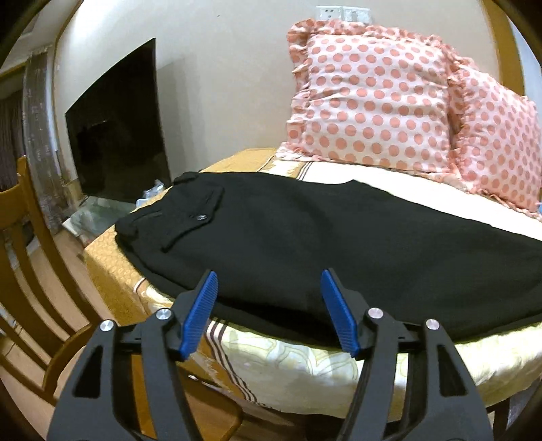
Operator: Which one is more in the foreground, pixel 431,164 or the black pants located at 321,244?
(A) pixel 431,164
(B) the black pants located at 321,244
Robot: (B) the black pants located at 321,244
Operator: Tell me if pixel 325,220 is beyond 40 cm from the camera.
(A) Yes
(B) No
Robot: (B) No
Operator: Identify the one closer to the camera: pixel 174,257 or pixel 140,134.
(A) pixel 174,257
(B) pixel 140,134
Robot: (A) pixel 174,257
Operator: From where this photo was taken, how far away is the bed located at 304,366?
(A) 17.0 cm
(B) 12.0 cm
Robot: (B) 12.0 cm
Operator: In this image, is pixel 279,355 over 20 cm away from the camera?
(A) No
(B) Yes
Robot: (A) No
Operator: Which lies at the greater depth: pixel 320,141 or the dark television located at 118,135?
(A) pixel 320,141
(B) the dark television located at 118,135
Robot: (B) the dark television located at 118,135
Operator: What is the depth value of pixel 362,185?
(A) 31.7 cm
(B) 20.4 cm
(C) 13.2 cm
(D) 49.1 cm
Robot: (A) 31.7 cm
